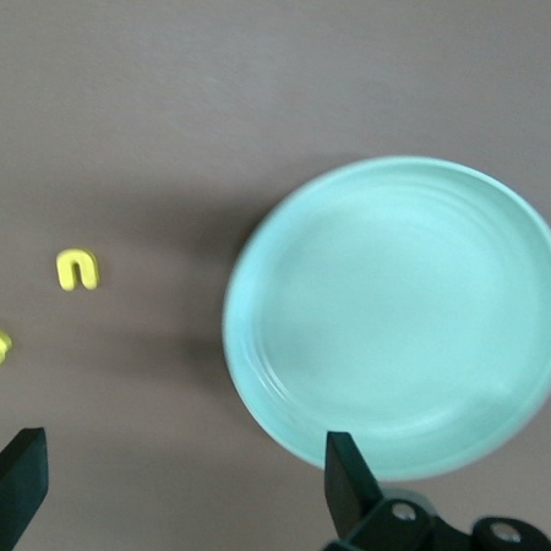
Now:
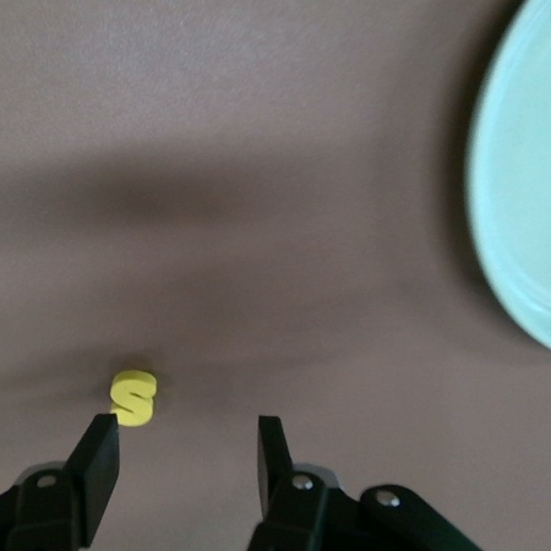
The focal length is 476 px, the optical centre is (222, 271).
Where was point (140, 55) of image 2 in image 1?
[66, 143]
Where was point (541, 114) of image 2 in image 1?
[306, 271]
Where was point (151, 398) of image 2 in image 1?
[3, 352]
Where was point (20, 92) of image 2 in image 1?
out of view
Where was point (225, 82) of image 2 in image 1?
[112, 177]
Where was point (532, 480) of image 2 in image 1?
[250, 523]
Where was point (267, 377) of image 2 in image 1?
[84, 370]
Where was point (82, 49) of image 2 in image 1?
[34, 127]
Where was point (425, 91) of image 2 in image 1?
[235, 228]
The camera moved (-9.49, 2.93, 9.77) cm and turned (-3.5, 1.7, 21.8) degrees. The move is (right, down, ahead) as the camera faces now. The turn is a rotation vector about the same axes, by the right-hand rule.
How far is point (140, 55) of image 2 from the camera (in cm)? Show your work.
Match in image 1: (66, 143)
Lens distortion: small
With the camera's turn undone = (66, 143) rotated by (3.5, -1.7, -21.8) degrees = (5, 182)
Disparity in x = 5 - 140 = -135 px
Pixels from centre = 5 - 222 = -217 px
Depth = (focal length * move right - pixels from centre * move ahead) / disparity = (476 * (-9.49) - (-217) * 9.77) / (-135) = (-4517.24 - (-2120.09)) / (-135) = -2397.15 / (-135) = 17.8 cm
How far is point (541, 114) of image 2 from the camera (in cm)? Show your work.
Match in image 1: (306, 271)
Lens distortion: small
With the camera's turn undone = (306, 271) rotated by (3.5, -1.7, -21.8) degrees = (281, 214)
Disparity in x = 281 - 541 = -260 px
Pixels from centre = 281 - 222 = 59 px
Depth = (focal length * move right - pixels from centre * move ahead) / disparity = (476 * (-9.49) - 59 * 9.77) / (-260) = (-4517.24 - 576.43) / (-260) = -5093.67 / (-260) = 19.6 cm
